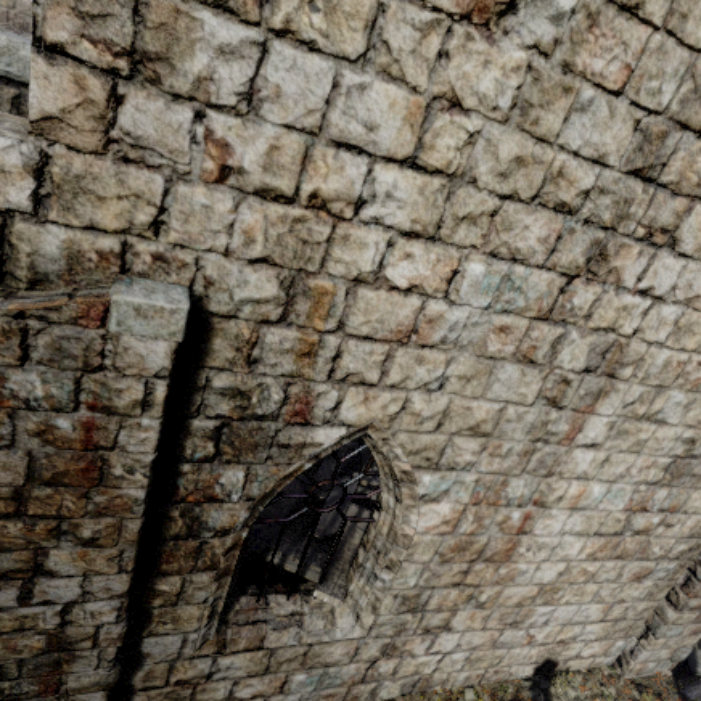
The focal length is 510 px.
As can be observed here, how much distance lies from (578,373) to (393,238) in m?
2.67

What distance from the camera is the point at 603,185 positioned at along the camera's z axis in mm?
4139

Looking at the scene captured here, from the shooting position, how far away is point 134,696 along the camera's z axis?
600 centimetres

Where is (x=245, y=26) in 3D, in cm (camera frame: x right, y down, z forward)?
(-60, -188, 301)

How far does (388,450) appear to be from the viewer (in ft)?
17.1

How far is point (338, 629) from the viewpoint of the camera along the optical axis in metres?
6.54

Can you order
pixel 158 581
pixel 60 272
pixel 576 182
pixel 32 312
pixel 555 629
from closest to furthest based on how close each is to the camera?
pixel 32 312
pixel 60 272
pixel 576 182
pixel 158 581
pixel 555 629

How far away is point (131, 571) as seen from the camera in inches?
180

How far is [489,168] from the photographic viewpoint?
150 inches

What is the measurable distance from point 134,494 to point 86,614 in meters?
1.44

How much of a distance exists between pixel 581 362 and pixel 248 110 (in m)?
3.93

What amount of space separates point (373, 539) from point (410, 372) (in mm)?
2620

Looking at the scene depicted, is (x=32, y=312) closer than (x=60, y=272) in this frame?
Yes

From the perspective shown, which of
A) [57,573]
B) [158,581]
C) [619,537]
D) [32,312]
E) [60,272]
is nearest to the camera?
[32,312]

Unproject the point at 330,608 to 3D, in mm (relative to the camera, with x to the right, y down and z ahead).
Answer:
(-231, 3276, 6603)

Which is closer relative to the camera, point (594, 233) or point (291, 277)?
point (291, 277)

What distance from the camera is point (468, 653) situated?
7.54 meters

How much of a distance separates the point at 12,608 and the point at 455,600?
4.93m

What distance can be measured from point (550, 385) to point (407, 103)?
126 inches

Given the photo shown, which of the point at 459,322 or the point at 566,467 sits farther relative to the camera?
the point at 566,467

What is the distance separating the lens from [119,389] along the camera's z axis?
3643mm

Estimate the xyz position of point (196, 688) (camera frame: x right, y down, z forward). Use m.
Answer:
(-1.78, 3.98, 6.24)

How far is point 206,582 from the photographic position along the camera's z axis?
17.7 feet
